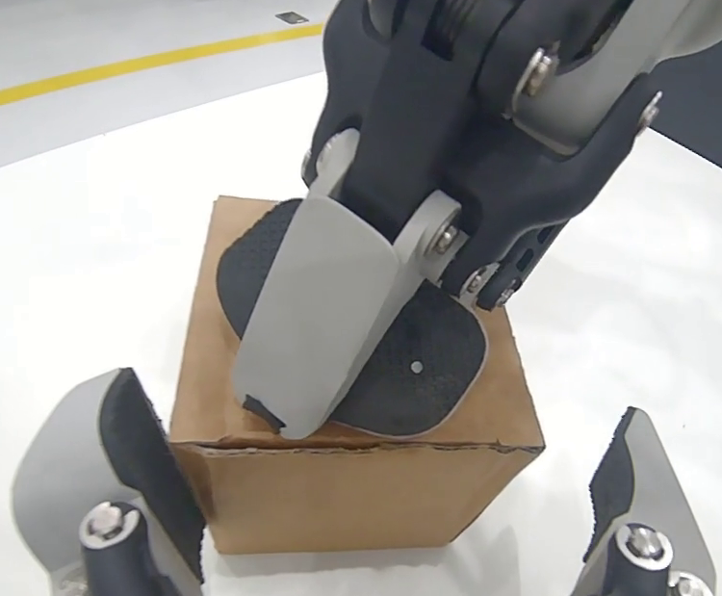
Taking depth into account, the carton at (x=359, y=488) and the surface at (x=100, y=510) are 64 mm apart.
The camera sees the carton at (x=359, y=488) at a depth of 117 mm.
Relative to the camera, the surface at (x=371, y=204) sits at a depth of 84 mm.
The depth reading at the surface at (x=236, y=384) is 103 mm.
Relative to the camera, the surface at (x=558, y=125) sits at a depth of 74 mm.
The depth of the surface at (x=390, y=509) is 129 mm.
